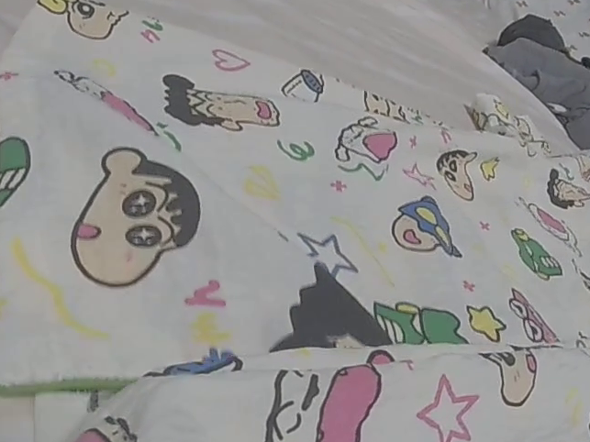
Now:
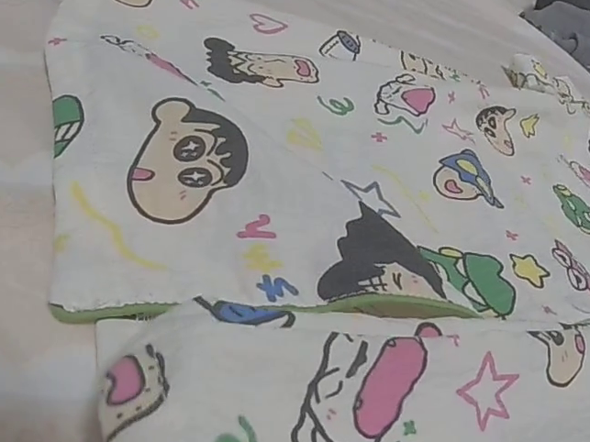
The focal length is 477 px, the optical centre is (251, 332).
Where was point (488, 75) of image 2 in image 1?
[450, 116]
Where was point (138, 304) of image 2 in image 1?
[77, 378]
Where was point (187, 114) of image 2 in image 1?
[138, 165]
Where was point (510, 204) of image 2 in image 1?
[468, 252]
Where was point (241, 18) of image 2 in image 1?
[203, 54]
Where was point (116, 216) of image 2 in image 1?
[57, 278]
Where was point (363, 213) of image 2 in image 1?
[318, 277]
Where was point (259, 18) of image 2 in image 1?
[221, 54]
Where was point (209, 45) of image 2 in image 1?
[168, 82]
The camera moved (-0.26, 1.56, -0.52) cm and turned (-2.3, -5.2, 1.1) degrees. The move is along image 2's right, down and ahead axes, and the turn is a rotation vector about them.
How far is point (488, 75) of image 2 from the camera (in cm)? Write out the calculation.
Same point in image 1: (450, 116)
Lens distortion: too large to triangulate
Depth ≈ 37.2 cm
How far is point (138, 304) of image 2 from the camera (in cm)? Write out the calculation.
Same point in image 1: (77, 378)
Lens distortion: too large to triangulate
Depth ≈ 12.7 cm
